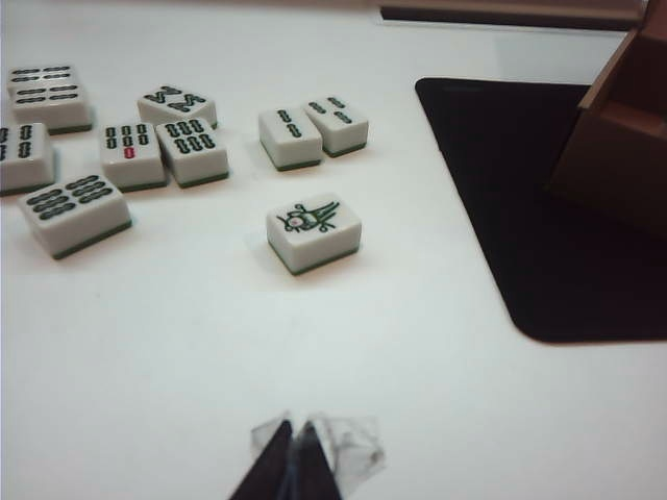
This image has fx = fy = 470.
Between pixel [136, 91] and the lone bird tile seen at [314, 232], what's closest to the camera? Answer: lone bird tile seen at [314, 232]
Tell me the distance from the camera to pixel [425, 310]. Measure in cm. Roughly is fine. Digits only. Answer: 24
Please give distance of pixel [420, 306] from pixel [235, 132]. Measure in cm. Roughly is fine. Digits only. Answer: 20
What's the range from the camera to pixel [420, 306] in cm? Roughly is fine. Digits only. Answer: 24
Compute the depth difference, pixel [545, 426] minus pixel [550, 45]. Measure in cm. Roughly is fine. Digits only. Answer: -33
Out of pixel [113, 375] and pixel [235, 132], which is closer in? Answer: pixel [113, 375]
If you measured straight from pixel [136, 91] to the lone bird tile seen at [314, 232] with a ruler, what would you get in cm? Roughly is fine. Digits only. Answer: 24
